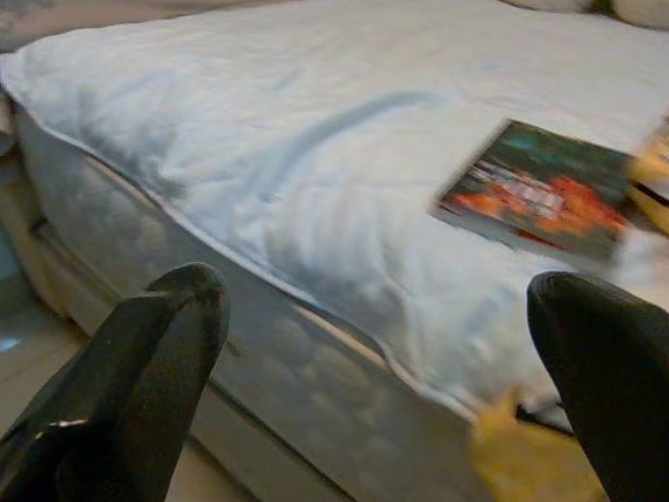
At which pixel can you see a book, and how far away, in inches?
(536, 188), 15.9 inches
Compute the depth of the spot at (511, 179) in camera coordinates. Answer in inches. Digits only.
16.3
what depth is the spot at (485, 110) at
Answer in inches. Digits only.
21.4
